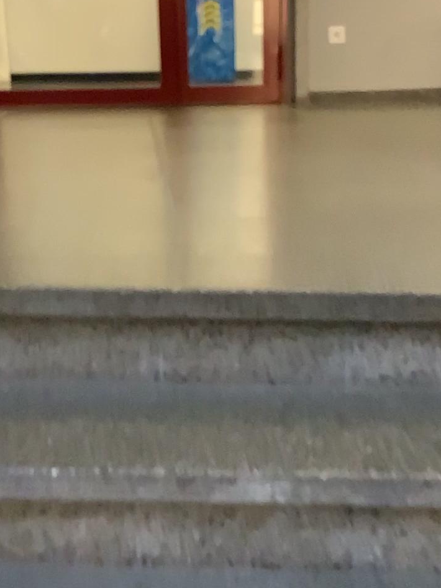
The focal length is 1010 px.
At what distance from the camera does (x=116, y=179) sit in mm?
2658

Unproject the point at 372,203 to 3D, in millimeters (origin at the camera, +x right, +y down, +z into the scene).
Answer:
(341, -204, 2245)

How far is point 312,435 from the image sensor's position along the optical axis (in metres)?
1.44

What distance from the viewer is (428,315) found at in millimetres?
1542

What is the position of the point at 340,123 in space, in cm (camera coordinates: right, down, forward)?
(49, -70, 411)

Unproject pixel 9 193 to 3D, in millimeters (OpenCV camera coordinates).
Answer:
(-506, -240, 2424)

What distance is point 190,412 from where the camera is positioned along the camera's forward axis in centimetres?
152

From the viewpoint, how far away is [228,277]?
1.62 metres

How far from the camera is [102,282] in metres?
1.60

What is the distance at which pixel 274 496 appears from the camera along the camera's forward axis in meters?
1.34

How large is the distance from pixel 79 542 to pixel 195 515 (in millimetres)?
173

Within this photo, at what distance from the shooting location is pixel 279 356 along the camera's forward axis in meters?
1.65

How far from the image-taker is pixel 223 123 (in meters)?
4.17
